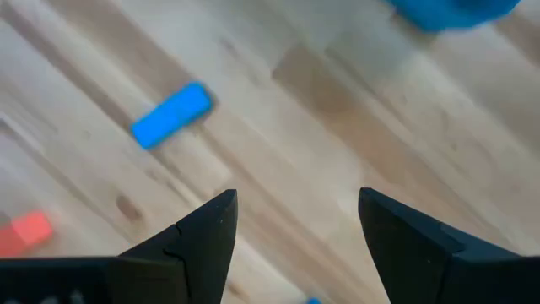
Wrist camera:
### Where does the small blue block seen at (188, 104) sit, left or right, with respect to the gripper?
Pretty sure it's left.

### How far is it, along the gripper's heading, from the fingertips to the small blue block seen at (188, 104) (mm)?
142 millimetres or so.

